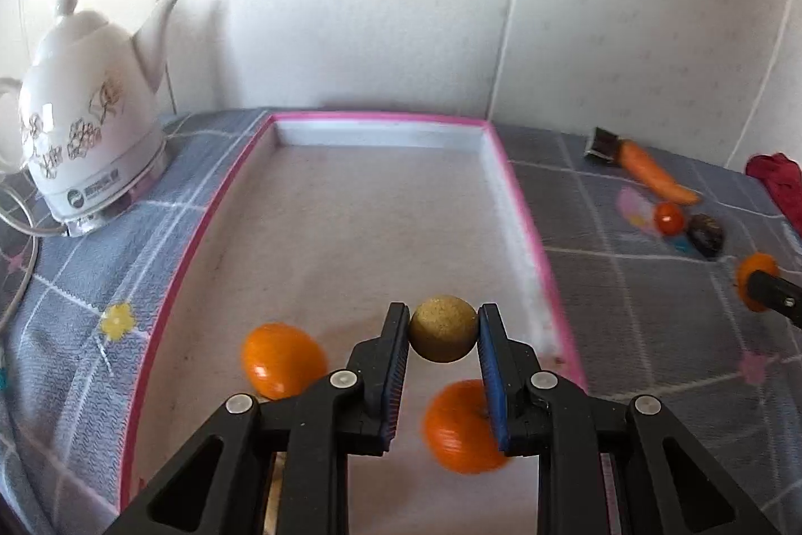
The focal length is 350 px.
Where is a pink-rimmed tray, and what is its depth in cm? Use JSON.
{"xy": [382, 123], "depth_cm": 27.3}
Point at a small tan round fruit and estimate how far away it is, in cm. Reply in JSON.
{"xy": [442, 328], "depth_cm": 10.3}
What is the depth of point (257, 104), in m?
0.336
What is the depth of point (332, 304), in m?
0.170
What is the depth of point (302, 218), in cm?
21.4
